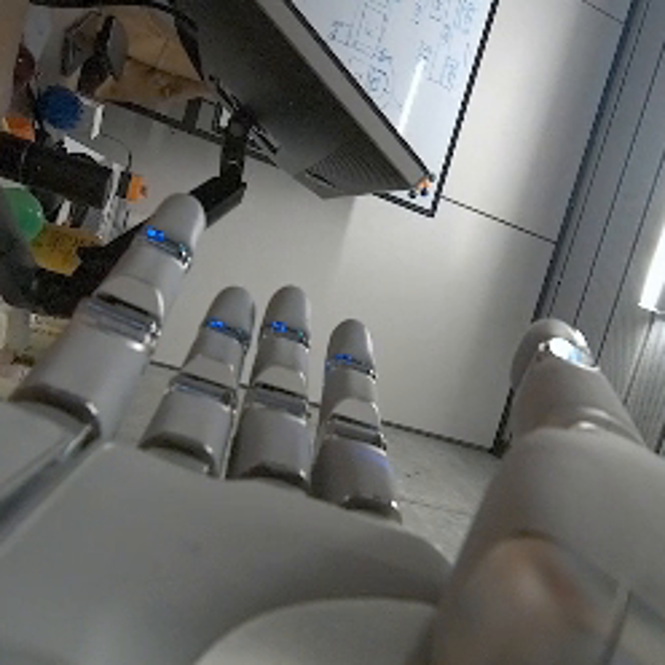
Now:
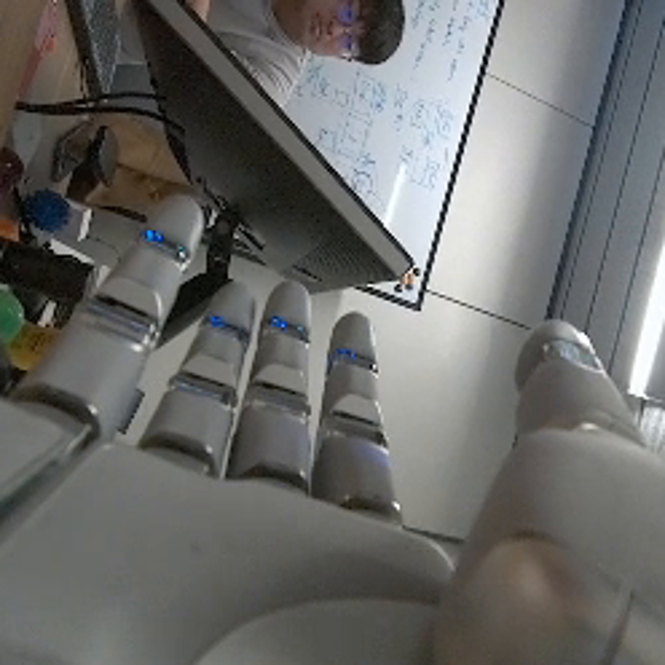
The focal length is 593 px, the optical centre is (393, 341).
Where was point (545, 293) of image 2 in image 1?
[562, 203]
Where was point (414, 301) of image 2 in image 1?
[428, 207]
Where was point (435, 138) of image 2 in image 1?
[455, 32]
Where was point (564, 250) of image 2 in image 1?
[584, 158]
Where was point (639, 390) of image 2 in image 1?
[650, 304]
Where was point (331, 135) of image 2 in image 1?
[345, 28]
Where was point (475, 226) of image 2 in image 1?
[494, 129]
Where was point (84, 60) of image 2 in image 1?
out of view
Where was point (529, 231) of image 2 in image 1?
[549, 137]
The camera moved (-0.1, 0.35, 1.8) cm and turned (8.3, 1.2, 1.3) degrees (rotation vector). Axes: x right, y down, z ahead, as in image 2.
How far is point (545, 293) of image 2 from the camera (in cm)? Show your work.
Same point in image 1: (562, 203)
Lens distortion: small, but non-square pixels can throw off triangulation
Estimated depth ≈ 249.2 cm
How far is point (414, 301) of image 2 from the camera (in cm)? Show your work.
Same point in image 1: (428, 207)
Lens distortion: small, but non-square pixels can throw off triangulation
Estimated depth ≈ 210.3 cm
